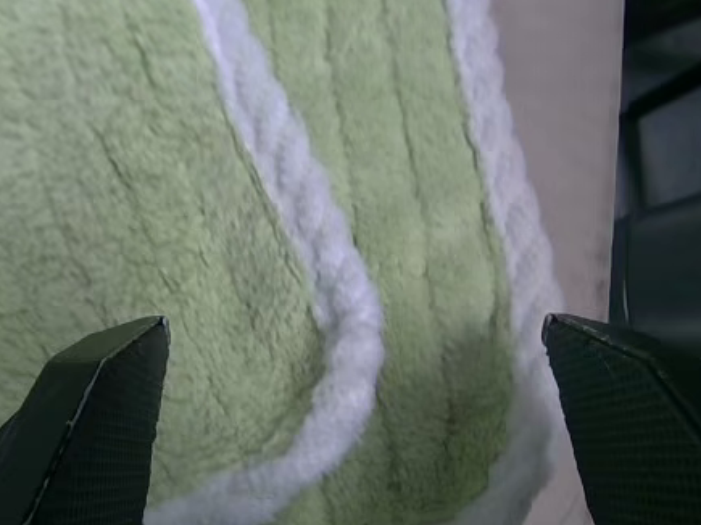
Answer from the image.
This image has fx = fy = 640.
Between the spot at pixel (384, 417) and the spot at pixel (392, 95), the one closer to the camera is the spot at pixel (384, 417).
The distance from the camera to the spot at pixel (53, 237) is 4.1 in.
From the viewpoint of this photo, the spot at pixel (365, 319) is 4.1 in away.
